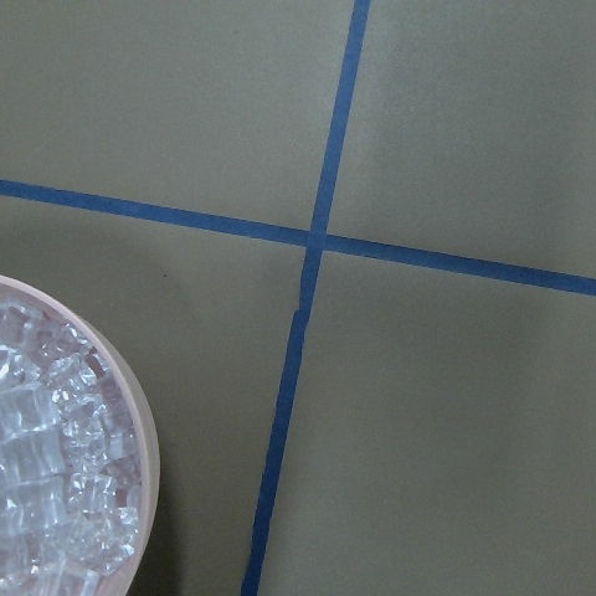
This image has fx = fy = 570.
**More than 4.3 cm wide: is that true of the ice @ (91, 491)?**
Nope.

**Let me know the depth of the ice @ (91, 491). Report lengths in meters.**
0.300 m.

